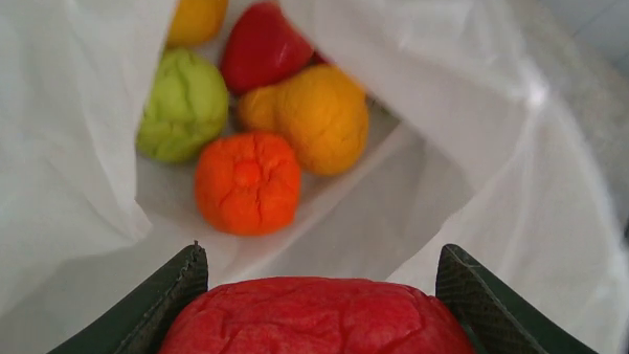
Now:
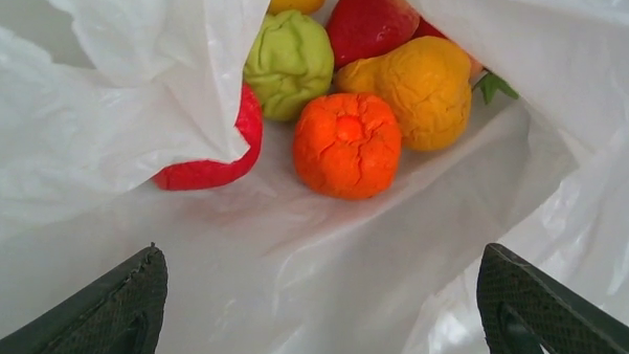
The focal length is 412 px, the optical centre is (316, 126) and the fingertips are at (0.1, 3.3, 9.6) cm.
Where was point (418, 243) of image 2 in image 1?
[325, 267]
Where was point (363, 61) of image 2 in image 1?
[262, 90]
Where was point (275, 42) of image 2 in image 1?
[161, 91]
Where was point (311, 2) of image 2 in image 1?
[204, 32]
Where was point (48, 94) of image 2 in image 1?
out of view
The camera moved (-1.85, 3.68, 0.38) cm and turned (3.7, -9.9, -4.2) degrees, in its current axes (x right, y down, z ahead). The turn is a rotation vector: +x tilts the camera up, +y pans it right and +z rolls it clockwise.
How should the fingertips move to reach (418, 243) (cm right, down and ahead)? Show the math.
Same point in image 1: (325, 267)
Lens distortion: small
With the camera's turn undone = (325, 267) rotated by (-3.7, 9.9, 4.2) degrees = (386, 303)
Disparity in y = 303 - 243 = 60 px
Pixels from centre = 303 - 126 = 177 px
Depth = (focal length * move down - pixels from centre * move ahead) / disparity = (412 * 3.68 - 177 * 0.38) / 60 = (1516.16 - 67.26) / 60 = 1448.9 / 60 = 24.1 cm
Right of the camera = (x - centre x) * depth / focal length = (418 - 316) * 24.1 / 412 = 6.0 cm
Down from the camera = (y - centre y) * depth / focal length = (243 - 126) * 24.1 / 412 = 6.8 cm
Offset = (right, down, depth) - fingertips = (6.0, 6.8, 24.1) - (0.1, 3.3, 9.6) = (5.9, 3.5, 14.5) cm
Between the fingers? no
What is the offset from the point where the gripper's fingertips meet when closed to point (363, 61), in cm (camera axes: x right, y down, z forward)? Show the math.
Same point in image 1: (262, 90)
Lens distortion: small
With the camera's turn undone = (262, 90) rotated by (-3.7, 9.9, 4.2) degrees = (335, 116)
Disparity in y = 116 - 61 = 55 px
Pixels from centre = 116 - 126 = -10 px
Depth = (focal length * move down - pixels from centre * move ahead) / disparity = (412 * 3.68 - (-10) * 0.38) / 55 = (1516.16 - (-3.8)) / 55 = 1519.96 / 55 = 27.6 cm
Right of the camera = (x - centre x) * depth / focal length = (363 - 316) * 27.6 / 412 = 3.1 cm
Down from the camera = (y - centre y) * depth / focal length = (61 - 126) * 27.6 / 412 = -4.4 cm
Offset = (right, down, depth) - fingertips = (3.1, -4.4, 27.6) - (0.1, 3.3, 9.6) = (3.0, -7.7, 18.0) cm
Between the fingers? no
